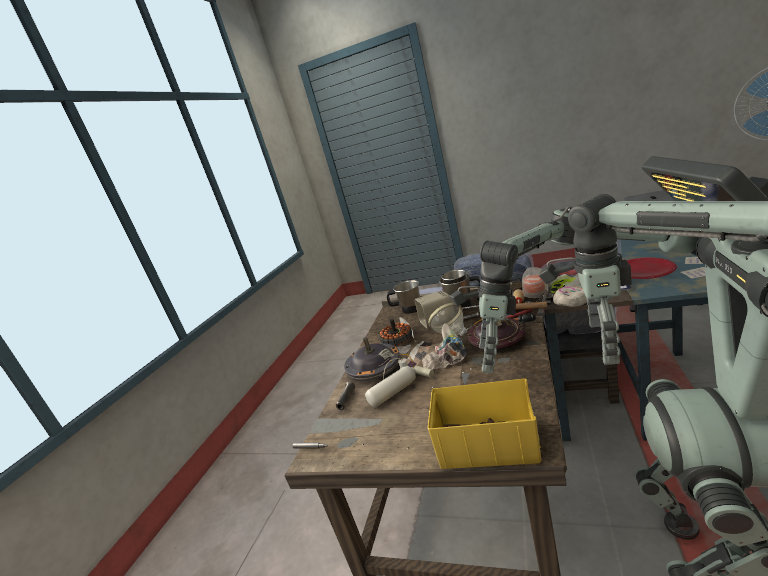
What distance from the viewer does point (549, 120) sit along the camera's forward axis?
10.064 ft

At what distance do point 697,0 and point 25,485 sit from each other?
426.6cm

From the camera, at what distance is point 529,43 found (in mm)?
2905

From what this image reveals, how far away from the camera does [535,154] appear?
10.453 ft

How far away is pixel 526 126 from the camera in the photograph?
122.97 inches

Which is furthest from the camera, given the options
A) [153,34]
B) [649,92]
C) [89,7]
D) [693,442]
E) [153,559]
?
[649,92]

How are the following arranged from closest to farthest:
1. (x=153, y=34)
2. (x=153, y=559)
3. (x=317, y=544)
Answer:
1. (x=317, y=544)
2. (x=153, y=559)
3. (x=153, y=34)

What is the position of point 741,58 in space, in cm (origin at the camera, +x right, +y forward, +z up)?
(230.4, 264.6, 147.9)

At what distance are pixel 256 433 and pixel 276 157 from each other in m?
2.107

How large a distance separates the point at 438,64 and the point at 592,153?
1.340 metres

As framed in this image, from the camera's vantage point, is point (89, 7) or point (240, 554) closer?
point (240, 554)

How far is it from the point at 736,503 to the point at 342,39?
138.45 inches

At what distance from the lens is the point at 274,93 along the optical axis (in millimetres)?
3409

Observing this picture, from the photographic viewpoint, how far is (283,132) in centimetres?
345.9

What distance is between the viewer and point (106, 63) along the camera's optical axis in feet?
6.496

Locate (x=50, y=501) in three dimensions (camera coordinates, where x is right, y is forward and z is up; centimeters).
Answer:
(-124.3, 153.0, -79.6)

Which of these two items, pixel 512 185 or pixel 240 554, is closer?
pixel 240 554

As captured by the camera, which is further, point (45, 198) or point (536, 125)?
point (536, 125)

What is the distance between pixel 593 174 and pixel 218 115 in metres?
2.737

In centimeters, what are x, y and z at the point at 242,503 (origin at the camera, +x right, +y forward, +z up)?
(-66.8, 193.8, -101.8)

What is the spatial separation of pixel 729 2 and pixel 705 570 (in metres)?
3.220

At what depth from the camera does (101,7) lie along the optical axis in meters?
1.996

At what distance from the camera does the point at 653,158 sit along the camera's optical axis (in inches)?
34.58
